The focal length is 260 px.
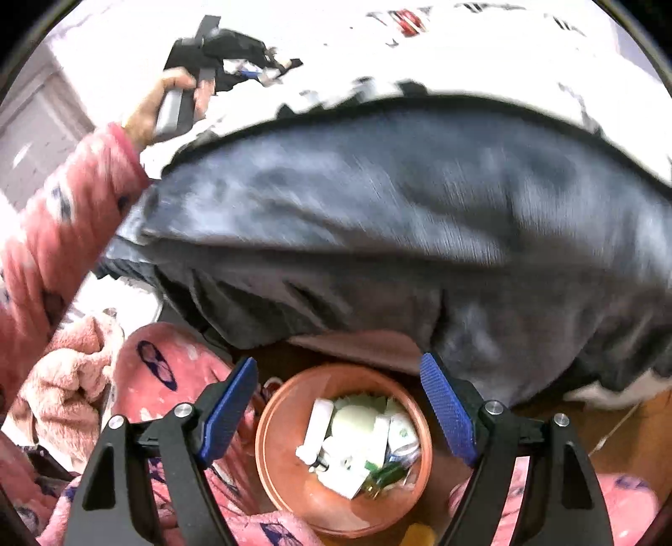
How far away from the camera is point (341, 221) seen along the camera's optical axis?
114mm

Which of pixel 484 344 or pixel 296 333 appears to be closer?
pixel 484 344

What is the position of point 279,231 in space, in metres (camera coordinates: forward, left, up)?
(0.136, 0.032, 0.033)

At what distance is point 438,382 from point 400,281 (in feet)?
0.18

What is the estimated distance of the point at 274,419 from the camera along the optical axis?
0.34m

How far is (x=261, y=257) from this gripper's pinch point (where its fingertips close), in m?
0.09

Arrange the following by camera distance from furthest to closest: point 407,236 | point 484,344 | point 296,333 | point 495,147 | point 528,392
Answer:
point 296,333 > point 528,392 > point 484,344 > point 407,236 > point 495,147

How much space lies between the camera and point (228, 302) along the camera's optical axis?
0.811 ft

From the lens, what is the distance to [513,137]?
69mm

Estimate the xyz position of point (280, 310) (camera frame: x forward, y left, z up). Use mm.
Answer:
(276, 63, -21)

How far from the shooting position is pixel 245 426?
0.34 m

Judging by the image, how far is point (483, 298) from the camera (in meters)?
0.11

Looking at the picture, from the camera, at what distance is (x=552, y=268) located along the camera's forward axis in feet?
0.27

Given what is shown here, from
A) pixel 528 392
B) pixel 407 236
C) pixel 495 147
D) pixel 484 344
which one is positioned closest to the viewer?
pixel 495 147

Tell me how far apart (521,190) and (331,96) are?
0.406 ft

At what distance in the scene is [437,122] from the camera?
8.4cm

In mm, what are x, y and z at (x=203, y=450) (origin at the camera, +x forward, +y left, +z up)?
(59, 41, -48)

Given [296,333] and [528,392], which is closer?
[528,392]

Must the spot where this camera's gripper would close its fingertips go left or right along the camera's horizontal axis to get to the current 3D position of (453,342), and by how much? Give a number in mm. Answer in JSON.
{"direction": "right", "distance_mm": 67}

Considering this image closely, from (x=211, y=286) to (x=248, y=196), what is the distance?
5.12 inches

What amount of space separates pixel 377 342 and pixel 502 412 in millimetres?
344

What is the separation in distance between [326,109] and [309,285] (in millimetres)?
114

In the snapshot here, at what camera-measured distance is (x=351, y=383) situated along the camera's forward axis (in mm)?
392

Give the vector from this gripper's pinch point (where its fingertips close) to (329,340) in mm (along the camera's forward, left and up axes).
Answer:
(330, 18, -52)

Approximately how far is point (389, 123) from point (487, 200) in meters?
0.06

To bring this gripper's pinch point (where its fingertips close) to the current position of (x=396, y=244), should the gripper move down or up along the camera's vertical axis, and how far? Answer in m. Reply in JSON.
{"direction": "up", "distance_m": 0.057}

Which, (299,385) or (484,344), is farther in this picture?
(299,385)
